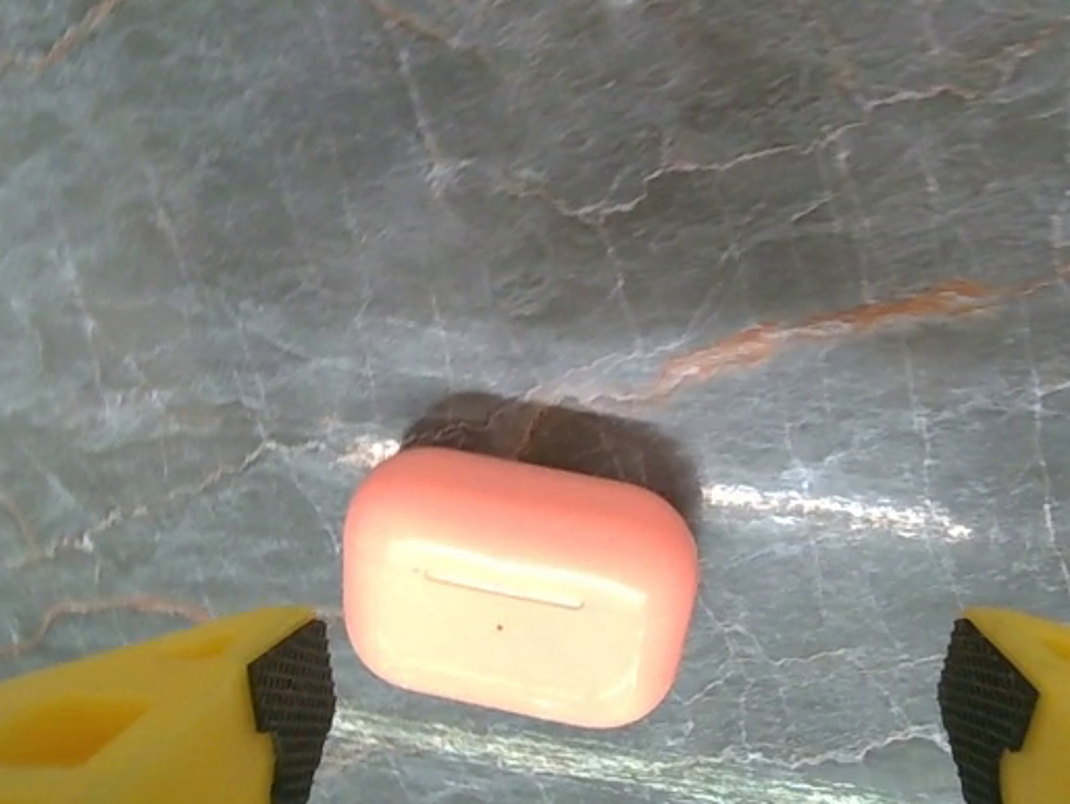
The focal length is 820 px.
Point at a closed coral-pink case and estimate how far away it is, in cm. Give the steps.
Location: (521, 586)
Opposite edges: (345, 553), (690, 623)
Apparent span = √((690 - 345)² + (623 - 553)²) = 352 px
Physical span ≈ 5.8 cm
Depth = focal length × physical span / apparent span = 820 × 5.8 / 352 = 13.5 cm
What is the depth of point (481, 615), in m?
0.131
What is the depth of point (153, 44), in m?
0.131
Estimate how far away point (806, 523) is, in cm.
14.2
